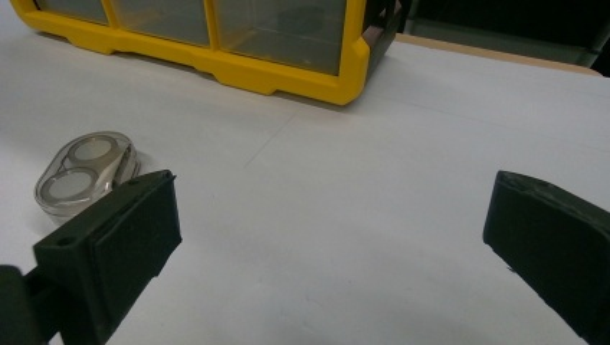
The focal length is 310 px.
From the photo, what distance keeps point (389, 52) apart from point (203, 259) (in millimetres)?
311

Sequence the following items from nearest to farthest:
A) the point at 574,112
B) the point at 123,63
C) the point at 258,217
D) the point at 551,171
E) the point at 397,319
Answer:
the point at 397,319 → the point at 258,217 → the point at 551,171 → the point at 574,112 → the point at 123,63

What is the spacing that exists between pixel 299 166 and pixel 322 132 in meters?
0.04

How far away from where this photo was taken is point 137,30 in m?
0.30

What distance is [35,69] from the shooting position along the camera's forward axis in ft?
0.96

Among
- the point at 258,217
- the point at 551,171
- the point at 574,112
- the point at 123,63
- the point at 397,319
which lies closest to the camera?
the point at 397,319

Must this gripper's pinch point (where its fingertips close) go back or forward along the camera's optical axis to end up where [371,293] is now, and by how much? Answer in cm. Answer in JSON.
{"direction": "forward", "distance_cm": 2.9}

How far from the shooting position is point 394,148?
0.22 meters

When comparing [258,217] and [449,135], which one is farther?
[449,135]

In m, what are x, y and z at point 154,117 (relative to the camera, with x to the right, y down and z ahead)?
(-0.116, -0.043, 0.241)

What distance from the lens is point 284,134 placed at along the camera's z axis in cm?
23.0

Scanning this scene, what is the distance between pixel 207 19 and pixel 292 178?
0.16 m

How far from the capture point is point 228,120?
0.24 m

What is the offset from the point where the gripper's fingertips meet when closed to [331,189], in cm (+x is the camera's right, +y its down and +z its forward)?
(0.8, 0.4, 7.7)

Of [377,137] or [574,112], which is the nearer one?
[377,137]

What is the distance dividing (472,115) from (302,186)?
16.9 centimetres

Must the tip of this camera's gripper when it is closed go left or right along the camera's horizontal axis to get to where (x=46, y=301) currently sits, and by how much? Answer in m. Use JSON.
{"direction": "left", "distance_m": 0.052}

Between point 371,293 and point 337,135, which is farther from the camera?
point 337,135

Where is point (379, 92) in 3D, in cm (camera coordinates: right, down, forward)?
(6.8, -7.2, 28.4)

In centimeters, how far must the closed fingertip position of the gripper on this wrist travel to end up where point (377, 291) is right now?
6.1

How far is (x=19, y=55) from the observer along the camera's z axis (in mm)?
315

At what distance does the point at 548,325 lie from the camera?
0.13 m

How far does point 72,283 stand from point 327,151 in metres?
0.17

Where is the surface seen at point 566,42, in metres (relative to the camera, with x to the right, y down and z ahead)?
(1.063, -0.529, 1.262)

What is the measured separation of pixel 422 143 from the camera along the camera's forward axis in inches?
9.01

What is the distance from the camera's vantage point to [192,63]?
0.934 ft

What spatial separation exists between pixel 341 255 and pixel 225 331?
6.3cm
